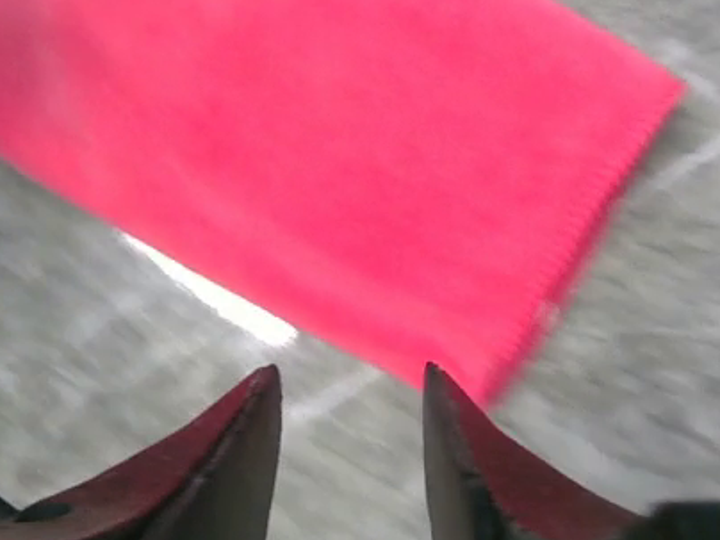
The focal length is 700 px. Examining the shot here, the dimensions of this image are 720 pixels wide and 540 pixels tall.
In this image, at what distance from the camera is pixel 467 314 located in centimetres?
26.5

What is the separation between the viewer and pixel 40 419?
0.314 m

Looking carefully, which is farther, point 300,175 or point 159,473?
point 300,175

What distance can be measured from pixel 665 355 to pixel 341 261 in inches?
5.19

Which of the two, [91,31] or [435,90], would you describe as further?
[91,31]

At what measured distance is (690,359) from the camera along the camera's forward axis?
26.8 cm

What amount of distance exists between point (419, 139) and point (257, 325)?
0.335ft

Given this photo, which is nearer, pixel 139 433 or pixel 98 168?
pixel 98 168

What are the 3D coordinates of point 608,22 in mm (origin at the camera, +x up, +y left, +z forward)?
(94, -95, 268)

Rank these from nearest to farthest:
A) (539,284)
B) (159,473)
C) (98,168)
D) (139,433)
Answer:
(159,473) → (539,284) → (98,168) → (139,433)

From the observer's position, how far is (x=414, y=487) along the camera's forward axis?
288mm

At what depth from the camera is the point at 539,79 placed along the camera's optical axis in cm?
25.7

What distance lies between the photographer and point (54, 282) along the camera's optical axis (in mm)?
310

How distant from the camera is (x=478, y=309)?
264 millimetres

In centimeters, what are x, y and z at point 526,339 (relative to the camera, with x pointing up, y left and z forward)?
(-2.7, -6.3, 26.4)

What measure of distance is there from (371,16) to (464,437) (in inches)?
8.06

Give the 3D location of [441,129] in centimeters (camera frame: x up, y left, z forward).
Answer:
(5.2, -3.0, 26.4)

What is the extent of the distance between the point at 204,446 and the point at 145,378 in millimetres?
218

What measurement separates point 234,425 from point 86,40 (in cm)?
23.2

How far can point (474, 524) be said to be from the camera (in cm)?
7.2

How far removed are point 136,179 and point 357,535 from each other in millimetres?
173

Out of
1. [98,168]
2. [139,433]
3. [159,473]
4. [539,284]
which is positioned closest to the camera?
[159,473]

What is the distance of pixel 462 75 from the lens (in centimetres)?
26.2
